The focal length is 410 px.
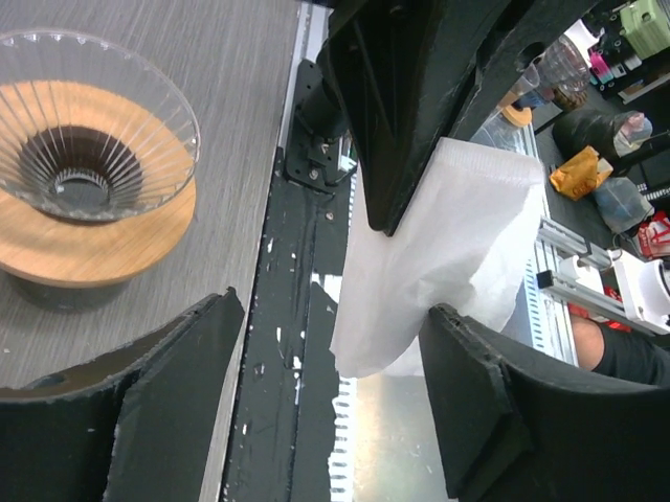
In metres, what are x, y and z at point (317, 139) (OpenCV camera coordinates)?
(-0.023, -0.141, 0.511)

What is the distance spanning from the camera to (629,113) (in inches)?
108.94

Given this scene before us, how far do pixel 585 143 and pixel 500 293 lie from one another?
3356mm

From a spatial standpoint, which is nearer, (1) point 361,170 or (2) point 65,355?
(1) point 361,170

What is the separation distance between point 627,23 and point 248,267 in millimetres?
4846

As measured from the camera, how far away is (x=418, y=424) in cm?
46.3

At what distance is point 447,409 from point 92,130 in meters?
0.23

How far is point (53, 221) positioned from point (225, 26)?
0.41m

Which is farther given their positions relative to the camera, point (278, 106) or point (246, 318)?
point (278, 106)

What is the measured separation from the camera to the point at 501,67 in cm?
12.5

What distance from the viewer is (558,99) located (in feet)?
5.21

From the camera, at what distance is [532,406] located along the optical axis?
6.8cm

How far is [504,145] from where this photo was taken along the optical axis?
2.678 feet

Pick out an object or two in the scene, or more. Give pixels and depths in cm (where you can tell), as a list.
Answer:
- coffee filter (461, 241): 13.4 cm
- black rail (272, 345): 39.9 cm
- wooden ring (126, 246)
- dripper (194, 136): 20.9 cm

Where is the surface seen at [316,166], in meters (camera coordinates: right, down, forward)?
(-0.024, -0.105, 0.502)

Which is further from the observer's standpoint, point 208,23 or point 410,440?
point 208,23

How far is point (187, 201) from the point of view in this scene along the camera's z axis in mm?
247

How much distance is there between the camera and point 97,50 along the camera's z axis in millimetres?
198
